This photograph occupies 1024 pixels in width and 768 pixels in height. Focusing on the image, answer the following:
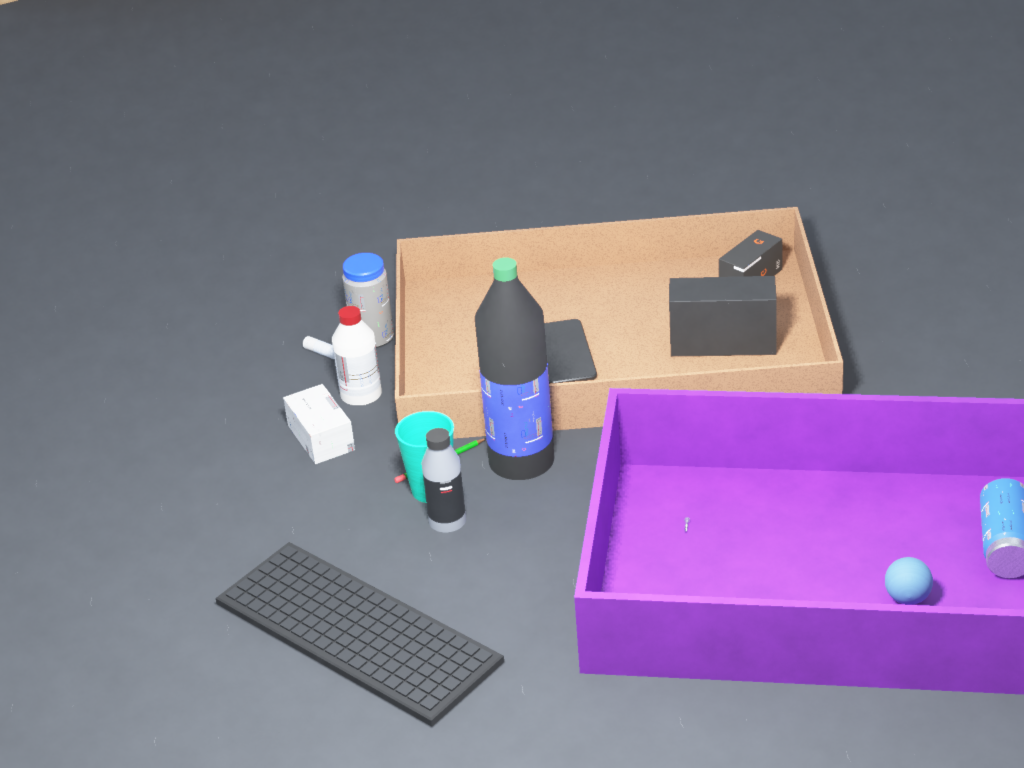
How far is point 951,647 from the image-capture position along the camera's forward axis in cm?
229.5

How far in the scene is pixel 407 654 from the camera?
2422 mm

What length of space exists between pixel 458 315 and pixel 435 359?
113 millimetres

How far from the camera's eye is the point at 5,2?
4005 millimetres

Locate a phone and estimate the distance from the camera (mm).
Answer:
(568, 352), 2904 mm

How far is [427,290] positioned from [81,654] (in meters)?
0.849

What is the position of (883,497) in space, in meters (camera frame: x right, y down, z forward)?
(0.474, 0.145, 2.612)

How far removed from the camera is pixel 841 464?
2654mm

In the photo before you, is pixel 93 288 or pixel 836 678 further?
pixel 93 288

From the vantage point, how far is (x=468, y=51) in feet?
12.141

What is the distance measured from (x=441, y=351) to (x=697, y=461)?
17.94 inches

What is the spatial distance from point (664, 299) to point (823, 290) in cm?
23.3

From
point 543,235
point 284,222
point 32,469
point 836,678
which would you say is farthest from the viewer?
point 284,222

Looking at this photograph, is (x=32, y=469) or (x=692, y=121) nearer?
(x=32, y=469)

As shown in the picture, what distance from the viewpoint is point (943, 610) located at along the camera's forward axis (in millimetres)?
2269

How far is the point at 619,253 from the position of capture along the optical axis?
3.084 meters

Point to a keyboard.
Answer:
[361, 633]

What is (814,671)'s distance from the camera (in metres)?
2.346

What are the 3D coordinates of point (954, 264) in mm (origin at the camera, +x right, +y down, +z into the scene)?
(656, -177, 3035)
